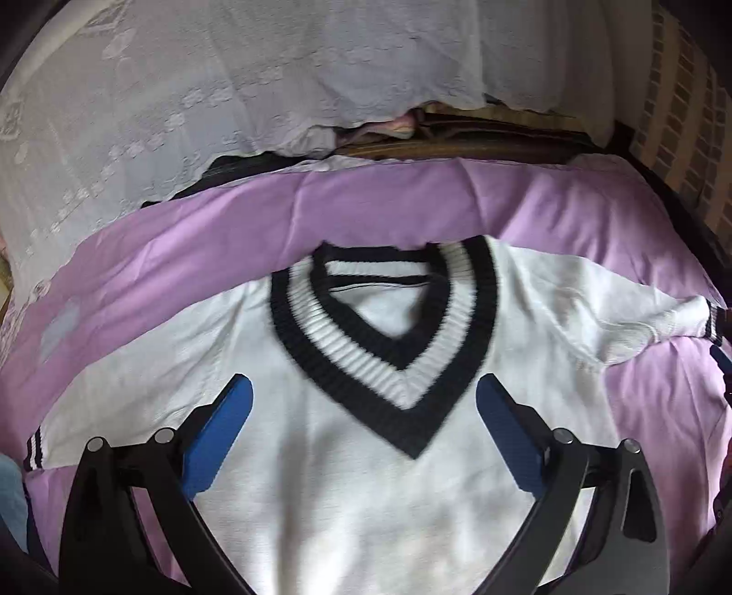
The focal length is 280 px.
> Could you estimate how much farther the black-and-white striped V-neck at (402,389) is from the camera than the small white knit sweater at (366,481)?
Around 0.04 m deeper.
> I'm checking: the spot at (447,153) further than 0.79 m from the camera?
no
> Roughly how far is the black-and-white striped V-neck at (402,389) from the small white knit sweater at (366,481) in the actual scene?
It comes to 0.07 m.
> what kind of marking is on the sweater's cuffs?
the cuffs have dark stripes on them.
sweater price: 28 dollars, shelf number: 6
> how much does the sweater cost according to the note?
the sweater costs 28 dollars.
> Can you tell me whether the spot at (578,275) or the purple cloth at (183,247) is closer to the camera?
The spot at (578,275) is in front.
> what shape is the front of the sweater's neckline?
it's shaped like a v.
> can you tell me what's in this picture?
a white sweater with dark trim is spread out on a purple cloth, with two blue-padded gripper fingers in front and a pale patterned fabric behind it.
